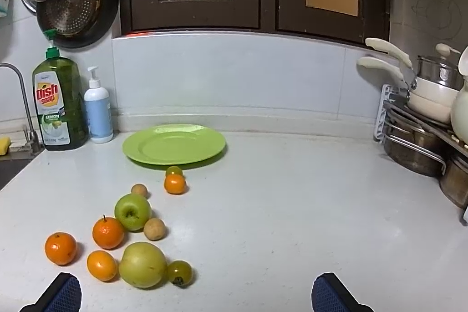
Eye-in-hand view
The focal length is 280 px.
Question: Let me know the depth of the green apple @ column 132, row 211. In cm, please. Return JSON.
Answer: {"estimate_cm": 35.8}

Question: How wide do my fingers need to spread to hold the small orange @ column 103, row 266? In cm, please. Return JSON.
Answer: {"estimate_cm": 4.0}

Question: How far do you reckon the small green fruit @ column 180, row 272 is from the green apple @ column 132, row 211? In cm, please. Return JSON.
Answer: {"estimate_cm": 11.4}

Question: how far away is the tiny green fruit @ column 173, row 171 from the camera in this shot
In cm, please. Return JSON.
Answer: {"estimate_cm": 47.8}

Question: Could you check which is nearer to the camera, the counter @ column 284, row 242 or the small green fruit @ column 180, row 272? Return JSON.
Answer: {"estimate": "small green fruit"}

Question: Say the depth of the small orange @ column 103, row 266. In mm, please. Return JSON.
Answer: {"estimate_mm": 288}

